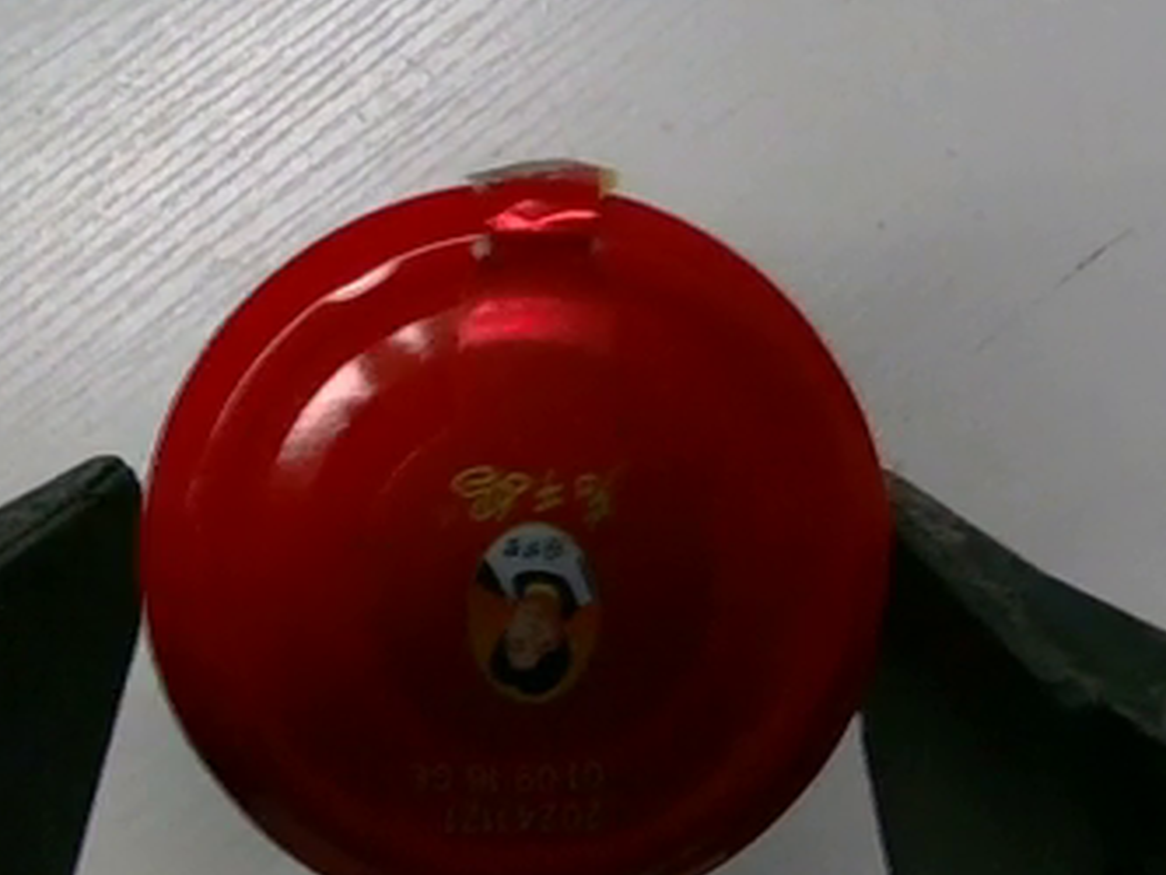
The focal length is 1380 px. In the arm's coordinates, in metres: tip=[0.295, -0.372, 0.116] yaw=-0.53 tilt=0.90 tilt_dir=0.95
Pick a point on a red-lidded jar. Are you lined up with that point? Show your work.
Red-lidded jar: pixel (516, 526)
Spot straight below the gripper: (484, 493)
Gap right in the image ≈ 0.000 m
Gap up in the image ≈ 0.001 m
Image right, in the arm's axes = (cos(yaw), sin(yaw)) = (cos(-0.53), sin(-0.53)) = (0.863, -0.506)
Image up, in the arm's axes = (-sin(yaw), cos(yaw)) = (0.506, 0.863)
Move = gap right · image right + gap up · image up = 0.000 · (0.863, -0.506) + 0.001 · (0.506, 0.863) = (0.001, 0.001) m
Goal = tip + move = (0.295, -0.372) + (0.001, 0.001) = (0.296, -0.371) m
Length of the move = √(0.001² + 0.001²) = 0.001 m
Lined up (within 0.02 m)? 0.001 < 0.02, so yes
